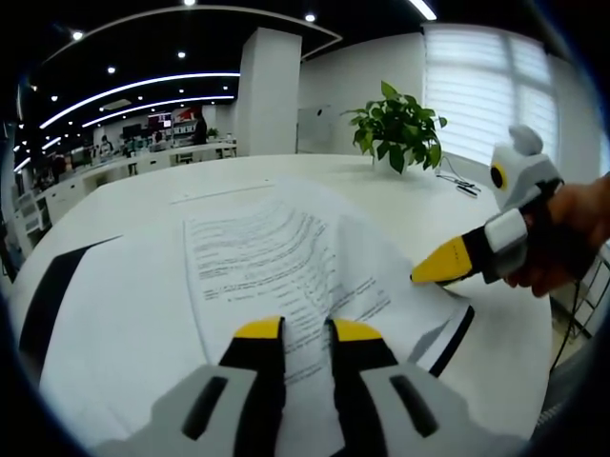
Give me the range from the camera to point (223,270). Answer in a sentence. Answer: The range from the camera to point (223,270) is 159 millimeters.
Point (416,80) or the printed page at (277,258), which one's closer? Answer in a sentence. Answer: Looking at the printed page at (277,258) and point (416,80), what sits nearer the lens is the printed page at (277,258).
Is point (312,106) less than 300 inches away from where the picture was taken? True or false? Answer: True
